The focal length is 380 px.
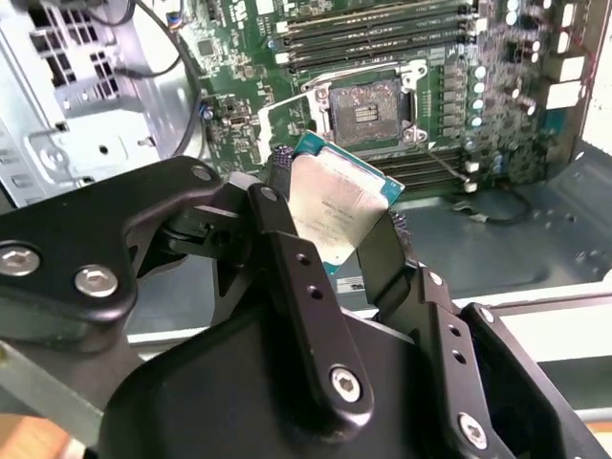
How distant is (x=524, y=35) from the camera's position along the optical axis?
0.289 metres

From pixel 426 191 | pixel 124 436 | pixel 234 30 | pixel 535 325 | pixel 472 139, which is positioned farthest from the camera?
pixel 426 191

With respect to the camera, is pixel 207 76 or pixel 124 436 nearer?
pixel 124 436

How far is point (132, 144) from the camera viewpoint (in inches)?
10.13

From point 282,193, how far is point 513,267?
0.221 meters

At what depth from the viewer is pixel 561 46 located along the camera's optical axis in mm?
281

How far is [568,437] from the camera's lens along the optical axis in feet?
0.257

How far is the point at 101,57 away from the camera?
0.991 feet

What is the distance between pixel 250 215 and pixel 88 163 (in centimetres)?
21.5

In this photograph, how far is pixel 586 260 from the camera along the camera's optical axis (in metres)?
0.253

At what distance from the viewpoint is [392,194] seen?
0.484 ft

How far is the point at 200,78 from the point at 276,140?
80 millimetres

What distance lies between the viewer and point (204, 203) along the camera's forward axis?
10.1 cm

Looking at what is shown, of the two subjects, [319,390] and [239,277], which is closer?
[319,390]

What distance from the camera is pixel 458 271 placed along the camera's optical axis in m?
0.277

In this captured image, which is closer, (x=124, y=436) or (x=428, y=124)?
(x=124, y=436)

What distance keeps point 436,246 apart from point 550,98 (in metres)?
0.142

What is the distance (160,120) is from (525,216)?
33.1 centimetres

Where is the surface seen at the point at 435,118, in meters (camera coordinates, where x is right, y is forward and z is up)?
(0.113, 0.325, 0.094)

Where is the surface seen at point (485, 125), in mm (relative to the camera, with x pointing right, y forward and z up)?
(158, 329, 89)

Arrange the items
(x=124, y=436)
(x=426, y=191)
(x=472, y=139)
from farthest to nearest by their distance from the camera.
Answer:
(x=426, y=191) > (x=472, y=139) > (x=124, y=436)

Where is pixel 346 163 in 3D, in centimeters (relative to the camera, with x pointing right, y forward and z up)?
(1.6, 14.0, 2.3)

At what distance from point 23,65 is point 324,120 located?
211 mm
